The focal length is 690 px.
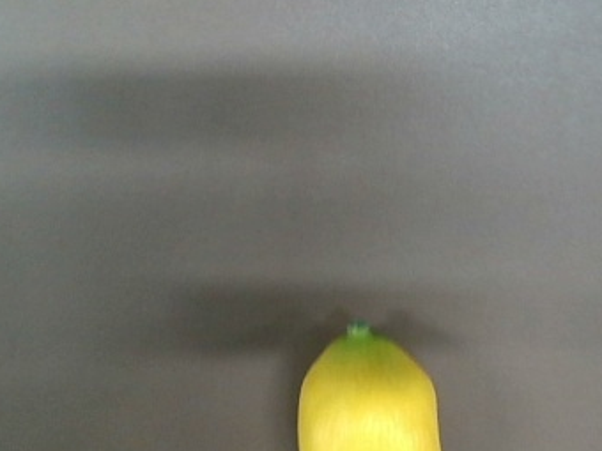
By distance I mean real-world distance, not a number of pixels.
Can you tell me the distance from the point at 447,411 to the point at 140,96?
190 millimetres

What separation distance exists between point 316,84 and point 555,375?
0.543ft

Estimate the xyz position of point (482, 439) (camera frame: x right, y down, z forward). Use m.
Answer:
(0.084, 0.100, 0.307)

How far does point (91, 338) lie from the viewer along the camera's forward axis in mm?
319

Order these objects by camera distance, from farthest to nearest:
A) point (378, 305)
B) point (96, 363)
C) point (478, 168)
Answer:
point (96, 363) → point (378, 305) → point (478, 168)

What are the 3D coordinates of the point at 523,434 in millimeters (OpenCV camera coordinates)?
(103, 97, 304)

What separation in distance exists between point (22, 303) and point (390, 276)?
0.16m

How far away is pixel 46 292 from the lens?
12.44 inches

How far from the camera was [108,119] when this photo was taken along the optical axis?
0.29 metres

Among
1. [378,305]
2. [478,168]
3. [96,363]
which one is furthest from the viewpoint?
[96,363]

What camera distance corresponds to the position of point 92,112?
0.963 ft

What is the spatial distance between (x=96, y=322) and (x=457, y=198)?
0.17 metres

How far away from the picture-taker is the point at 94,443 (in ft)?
1.09

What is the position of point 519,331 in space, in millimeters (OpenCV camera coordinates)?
(97, 47, 292)

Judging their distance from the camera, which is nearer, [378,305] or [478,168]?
[478,168]

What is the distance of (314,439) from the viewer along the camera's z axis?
0.864ft

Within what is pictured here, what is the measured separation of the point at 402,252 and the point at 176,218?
9.7cm

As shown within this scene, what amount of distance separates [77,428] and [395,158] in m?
0.20

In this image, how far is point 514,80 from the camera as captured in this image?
267 millimetres

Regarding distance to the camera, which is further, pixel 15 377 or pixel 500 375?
pixel 15 377

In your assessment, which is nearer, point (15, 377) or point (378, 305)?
point (378, 305)

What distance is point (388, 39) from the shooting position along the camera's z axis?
270mm

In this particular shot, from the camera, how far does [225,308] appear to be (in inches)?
12.09
